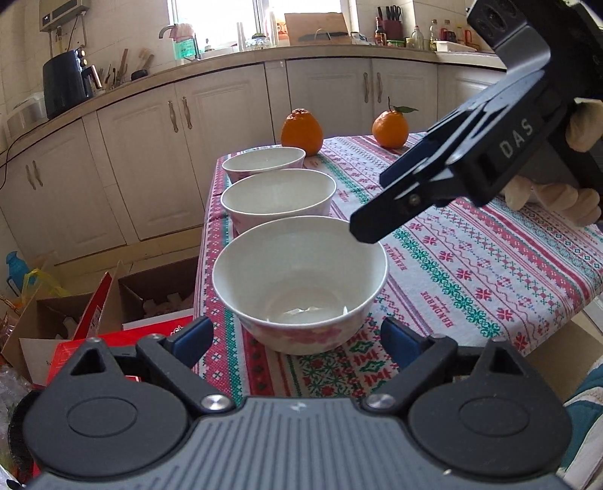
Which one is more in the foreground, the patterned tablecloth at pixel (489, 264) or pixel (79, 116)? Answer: the patterned tablecloth at pixel (489, 264)
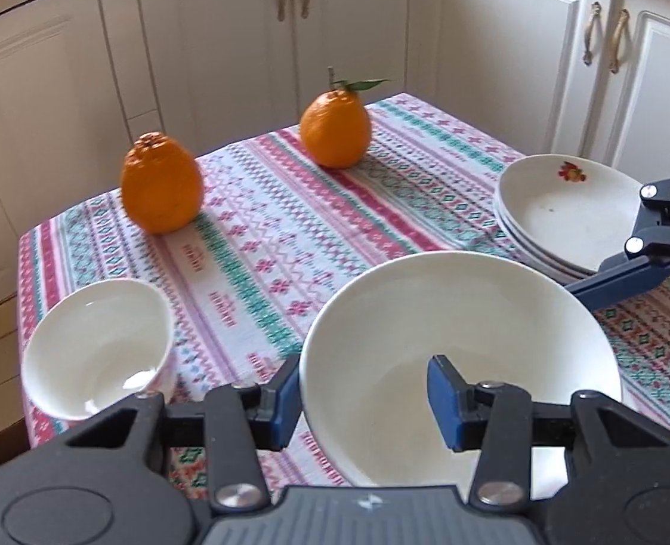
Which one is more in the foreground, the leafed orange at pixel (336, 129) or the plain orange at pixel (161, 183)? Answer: the plain orange
